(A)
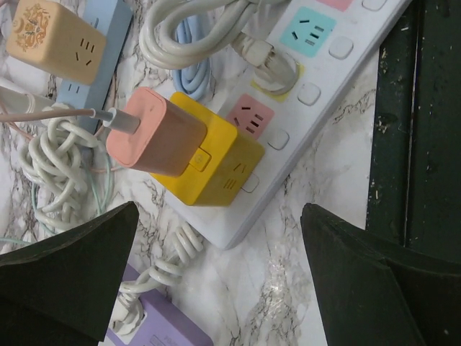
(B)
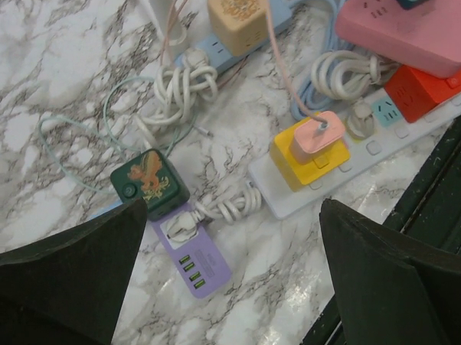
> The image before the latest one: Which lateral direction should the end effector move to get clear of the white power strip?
left
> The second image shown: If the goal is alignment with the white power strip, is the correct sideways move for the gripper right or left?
right
